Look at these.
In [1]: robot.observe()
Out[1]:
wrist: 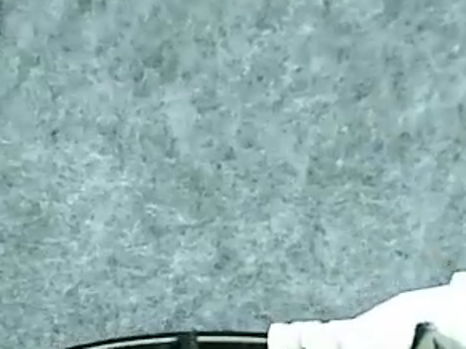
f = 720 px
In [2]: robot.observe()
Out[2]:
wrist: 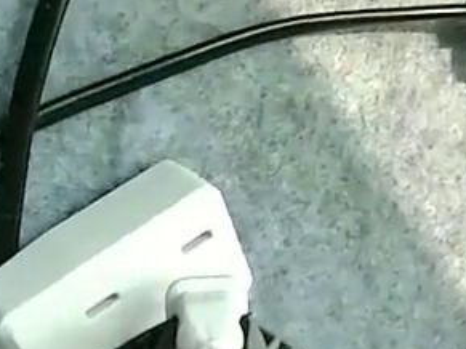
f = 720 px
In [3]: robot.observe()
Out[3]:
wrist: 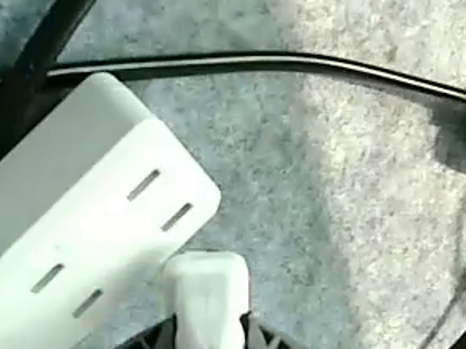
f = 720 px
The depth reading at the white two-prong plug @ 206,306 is 4.9 inches.
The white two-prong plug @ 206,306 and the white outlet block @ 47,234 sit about 1.2 inches from each other.
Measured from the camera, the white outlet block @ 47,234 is 4.7 inches away.
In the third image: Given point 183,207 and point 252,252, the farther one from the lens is point 252,252.
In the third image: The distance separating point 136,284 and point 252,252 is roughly 1.7 inches.
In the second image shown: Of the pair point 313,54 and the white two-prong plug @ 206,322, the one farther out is point 313,54.
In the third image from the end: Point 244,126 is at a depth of 4.7 inches.
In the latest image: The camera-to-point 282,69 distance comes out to 5.9 inches.
